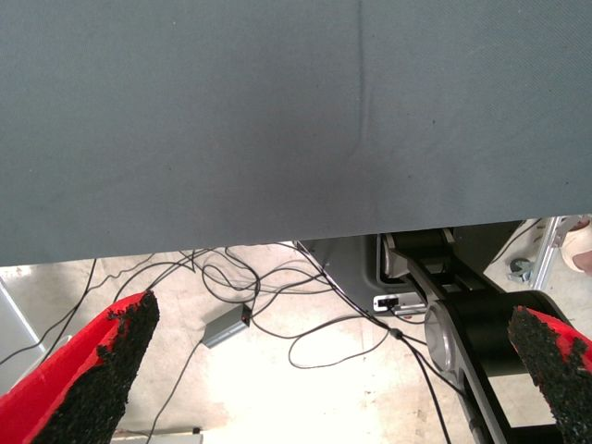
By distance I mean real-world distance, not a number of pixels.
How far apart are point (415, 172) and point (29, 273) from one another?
4.853ft

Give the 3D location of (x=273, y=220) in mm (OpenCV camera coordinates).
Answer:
(-20, -4, 253)

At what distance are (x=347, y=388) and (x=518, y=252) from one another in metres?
0.975

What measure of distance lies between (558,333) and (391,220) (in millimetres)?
179

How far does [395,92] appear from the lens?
213mm

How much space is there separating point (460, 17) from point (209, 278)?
1.280 m

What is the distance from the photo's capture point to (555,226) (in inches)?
47.38

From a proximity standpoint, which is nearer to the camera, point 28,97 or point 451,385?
point 28,97

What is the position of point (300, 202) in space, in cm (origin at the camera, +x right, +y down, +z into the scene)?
(-0.1, -1.6, 24.7)

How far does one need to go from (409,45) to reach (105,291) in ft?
4.602

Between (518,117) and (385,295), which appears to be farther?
(385,295)

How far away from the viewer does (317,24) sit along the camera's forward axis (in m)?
0.194

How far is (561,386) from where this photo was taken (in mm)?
77

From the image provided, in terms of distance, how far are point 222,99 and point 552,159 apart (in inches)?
8.60

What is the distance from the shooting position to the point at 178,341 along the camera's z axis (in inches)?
59.90

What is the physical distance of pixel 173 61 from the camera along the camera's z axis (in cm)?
20.0

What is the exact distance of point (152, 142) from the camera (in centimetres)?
22.2

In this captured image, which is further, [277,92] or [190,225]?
[190,225]

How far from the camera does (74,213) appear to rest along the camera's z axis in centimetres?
24.4

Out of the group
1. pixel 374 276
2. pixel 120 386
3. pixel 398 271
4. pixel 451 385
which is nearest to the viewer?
pixel 120 386

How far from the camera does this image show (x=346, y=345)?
1557 millimetres

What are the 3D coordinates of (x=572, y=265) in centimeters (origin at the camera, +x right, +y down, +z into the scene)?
(99.4, 14.9, 131.1)

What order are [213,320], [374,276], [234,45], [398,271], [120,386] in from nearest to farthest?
1. [120,386]
2. [234,45]
3. [398,271]
4. [374,276]
5. [213,320]
